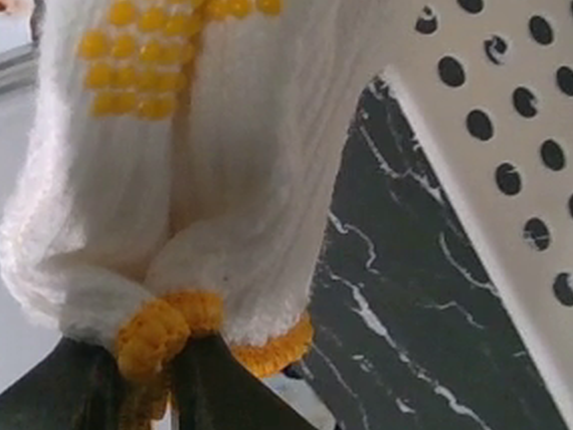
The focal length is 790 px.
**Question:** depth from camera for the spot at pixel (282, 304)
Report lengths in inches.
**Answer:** 5.6 in

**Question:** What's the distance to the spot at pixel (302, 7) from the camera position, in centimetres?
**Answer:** 11.9 cm

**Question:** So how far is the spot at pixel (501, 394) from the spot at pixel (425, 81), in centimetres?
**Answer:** 20.3 cm

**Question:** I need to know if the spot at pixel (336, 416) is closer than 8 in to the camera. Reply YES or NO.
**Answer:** NO

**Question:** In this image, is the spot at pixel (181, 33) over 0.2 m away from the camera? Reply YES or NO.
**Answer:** NO

